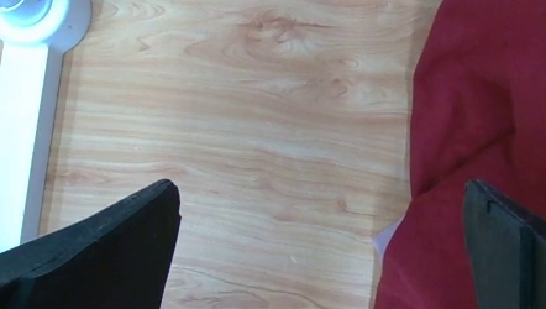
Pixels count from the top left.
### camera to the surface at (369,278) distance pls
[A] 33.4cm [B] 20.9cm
A

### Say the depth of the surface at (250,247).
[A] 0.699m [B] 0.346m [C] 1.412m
B

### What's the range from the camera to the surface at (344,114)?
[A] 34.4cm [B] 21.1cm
A

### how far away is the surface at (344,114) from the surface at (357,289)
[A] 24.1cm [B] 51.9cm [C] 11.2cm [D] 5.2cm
C

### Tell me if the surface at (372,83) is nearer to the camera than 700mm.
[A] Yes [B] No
A

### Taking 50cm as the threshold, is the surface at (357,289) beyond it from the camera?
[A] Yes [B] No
B

